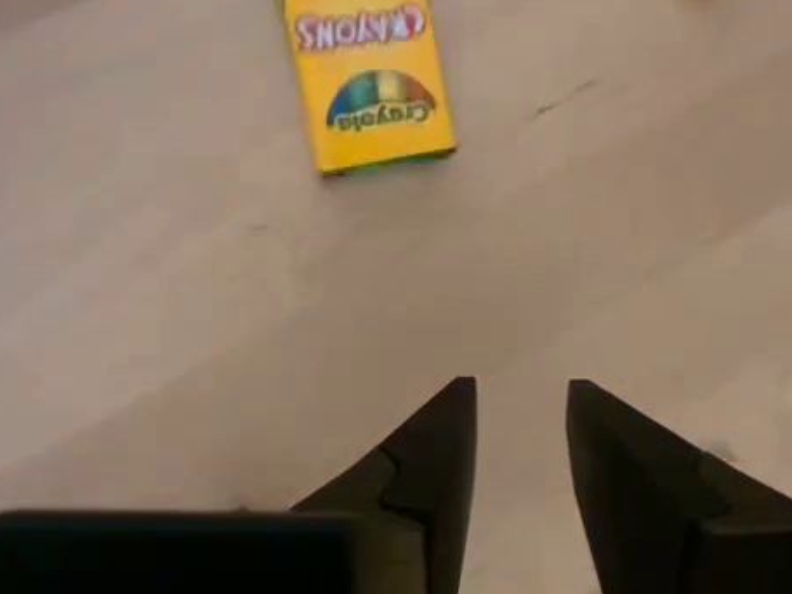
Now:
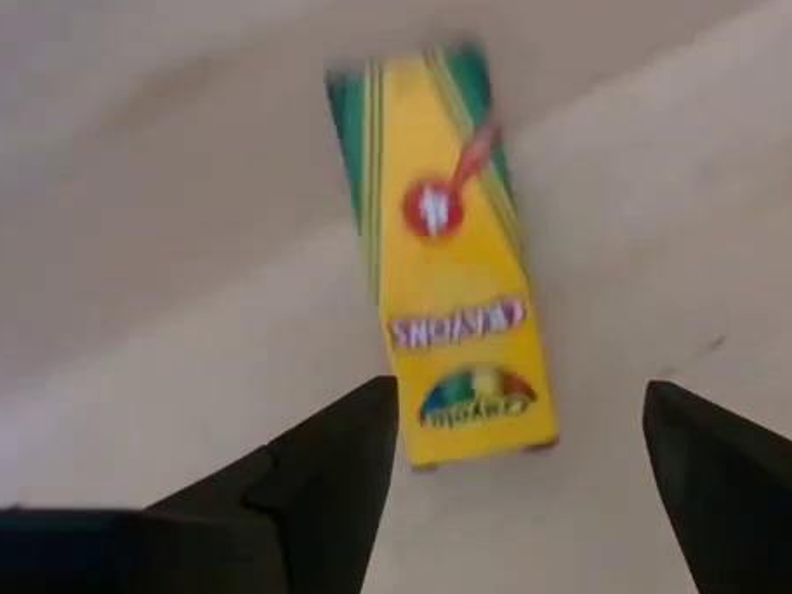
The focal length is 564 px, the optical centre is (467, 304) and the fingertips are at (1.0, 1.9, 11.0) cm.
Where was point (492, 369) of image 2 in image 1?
[395, 75]
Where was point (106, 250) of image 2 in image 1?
out of view
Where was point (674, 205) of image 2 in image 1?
out of view
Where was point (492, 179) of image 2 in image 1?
out of view
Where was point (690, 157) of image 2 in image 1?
out of view
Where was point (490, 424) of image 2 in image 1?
[394, 130]
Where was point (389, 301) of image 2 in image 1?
out of view
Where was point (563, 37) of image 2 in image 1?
out of view
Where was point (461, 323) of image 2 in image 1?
[365, 28]
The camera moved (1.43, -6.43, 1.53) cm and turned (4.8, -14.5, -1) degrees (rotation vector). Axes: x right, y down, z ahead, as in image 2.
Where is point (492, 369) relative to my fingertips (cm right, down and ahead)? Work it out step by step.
In image 1: (395, 75)
Lens distortion: small
Corrected for the turn = (395, 75) rotated by (-4.8, 14.5, 1) degrees = (542, 128)
Disparity in y = 128 − 369 = -241 px
Pixels from centre = 128 − 304 = -176 px
Depth = (focal length × move down − pixels from centre × move ahead) ÷ disparity = (564 × (-6.43) − (-176) × 1.53) ÷ (-241) = (-3626.52 − (-269.28)) ÷ (-241) = -3357.24 ÷ (-241) = 13.9 cm
Right of the camera = (x − centre x) × depth ÷ focal length = (492 − 467) × 13.9 ÷ 564 = 0.6 cm
Down from the camera = (y − centre y) × depth ÷ focal length = (369 − 304) × 13.9 ÷ 564 = 1.6 cm
Offset = (right, down, depth) − fingertips = (0.6, 1.6, 13.9) − (1.0, 1.9, 11.0) = (-0.4, -0.3, 2.9) cm
Between the fingers? no
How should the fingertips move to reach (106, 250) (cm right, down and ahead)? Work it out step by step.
In image 1: out of view, so can't triangulate
Depth ≈ 14.6 cm
Right of the camera = (x − centre x) × depth ÷ focal length = (106 − 467) × 14.6 ÷ 564 = -9.3 cm
Down from the camera = (y − centre y) × depth ÷ focal length = (250 − 304) × 14.6 ÷ 564 = -1.4 cm
Offset = (right, down, depth) − fingertips = (-9.3, -1.4, 14.6) − (1.0, 1.9, 11.0) = (-10.3, -3.3, 3.6) cm
Between the fingers? no
